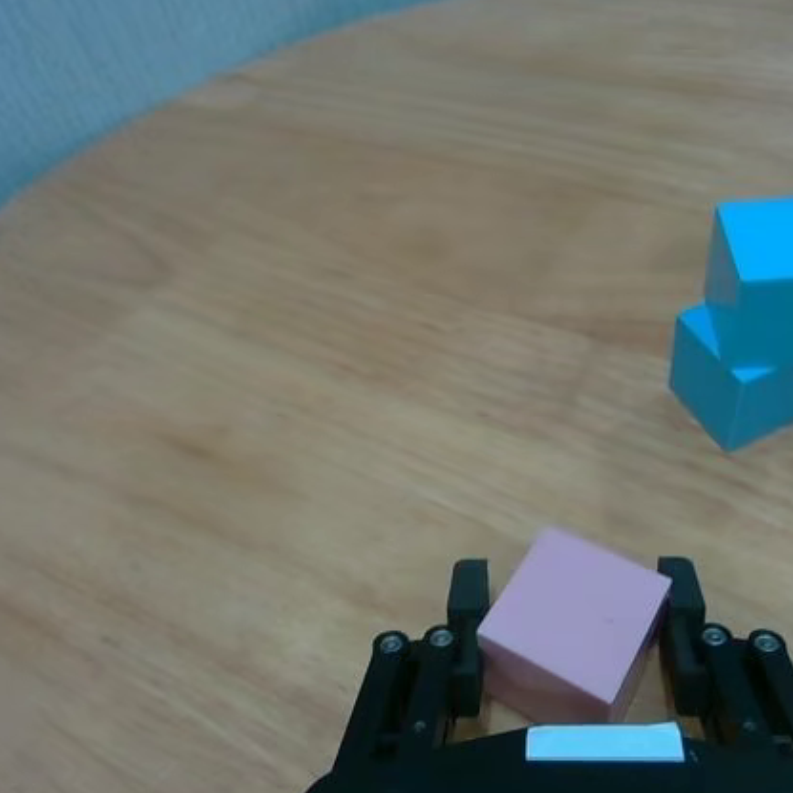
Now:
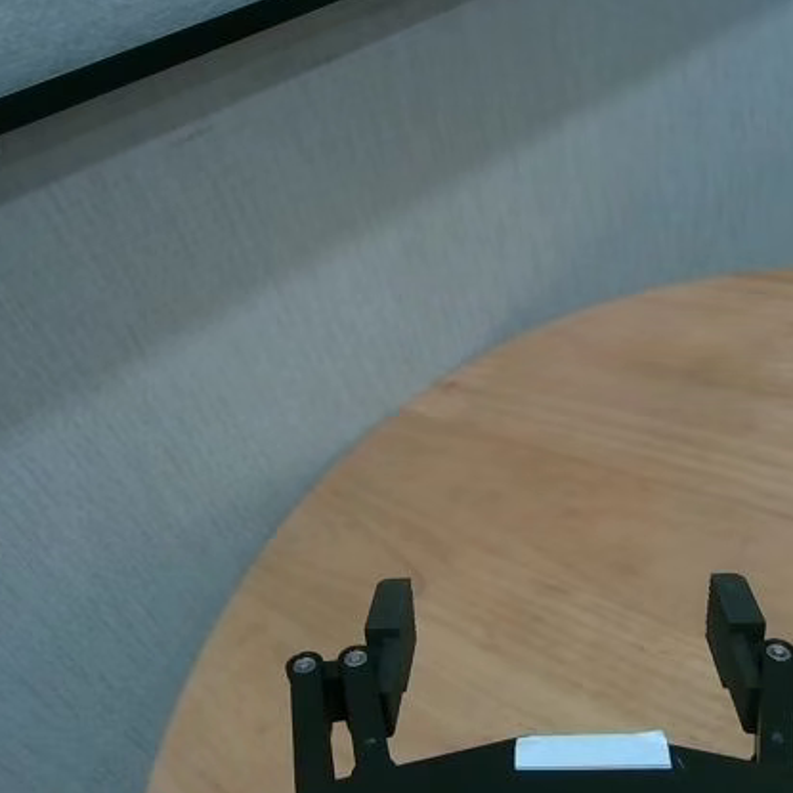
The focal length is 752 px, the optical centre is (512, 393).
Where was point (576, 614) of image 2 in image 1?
[356, 297]
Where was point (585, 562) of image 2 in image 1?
[376, 245]
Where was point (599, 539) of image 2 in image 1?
[396, 222]
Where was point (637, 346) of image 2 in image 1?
[470, 41]
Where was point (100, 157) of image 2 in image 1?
out of view
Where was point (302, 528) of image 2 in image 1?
[18, 221]
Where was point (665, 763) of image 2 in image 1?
on the gripper
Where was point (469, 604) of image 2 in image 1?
[222, 291]
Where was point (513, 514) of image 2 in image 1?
[293, 201]
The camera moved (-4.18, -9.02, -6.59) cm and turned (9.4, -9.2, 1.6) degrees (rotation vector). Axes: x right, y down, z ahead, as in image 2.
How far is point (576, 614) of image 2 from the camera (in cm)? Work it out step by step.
Same point in image 1: (356, 297)
Lens distortion: small
Corrected for the turn = (356, 297) rotated by (-9.4, 9.2, -1.6) degrees = (479, 424)
Disparity in y = 424 − 614 = -190 px
Pixels from centre = 424 − 393 = 31 px
Depth = (focal length × move down − pixels from centre × move ahead) / disparity = (752 × (-9.02) − 31 × (-6.59)) / (-190) = (-6783.04 − (-204.29)) / (-190) = -6578.75 / (-190) = 34.6 cm
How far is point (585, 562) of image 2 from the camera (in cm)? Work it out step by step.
Same point in image 1: (376, 245)
Lens distortion: small
Corrected for the turn = (376, 245) rotated by (-9.4, 9.2, -1.6) degrees = (498, 374)
Disparity in y = 374 − 562 = -188 px
Pixels from centre = 374 − 393 = -19 px
Depth = (focal length × move down − pixels from centre × move ahead) / disparity = (752 × (-9.02) − (-19) × (-6.59)) / (-188) = (-6783.04 − 125.21) / (-188) = -6908.25 / (-188) = 36.7 cm
